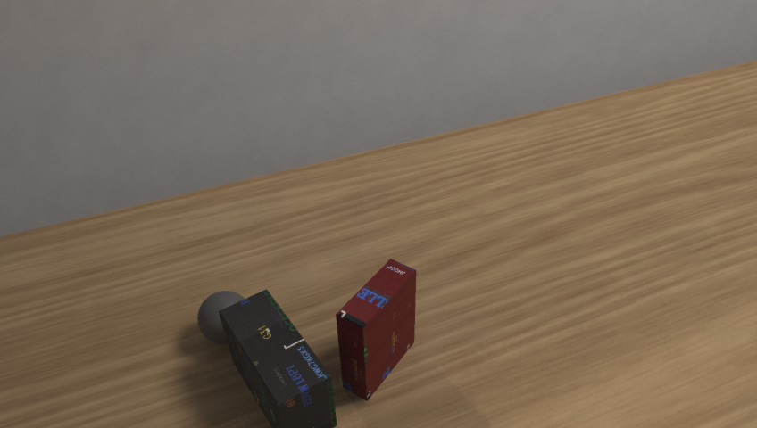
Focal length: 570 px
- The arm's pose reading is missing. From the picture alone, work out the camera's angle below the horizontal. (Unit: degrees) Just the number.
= 38
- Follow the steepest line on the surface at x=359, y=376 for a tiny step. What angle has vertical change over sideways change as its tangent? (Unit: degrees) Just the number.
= 90
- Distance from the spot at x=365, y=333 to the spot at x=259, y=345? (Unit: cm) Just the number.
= 7.0
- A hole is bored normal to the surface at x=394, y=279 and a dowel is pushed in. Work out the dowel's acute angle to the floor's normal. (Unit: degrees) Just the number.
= 0
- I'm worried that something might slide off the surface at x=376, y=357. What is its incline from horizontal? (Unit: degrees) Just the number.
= 90
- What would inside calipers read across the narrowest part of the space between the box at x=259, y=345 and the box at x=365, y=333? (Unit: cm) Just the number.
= 1.9
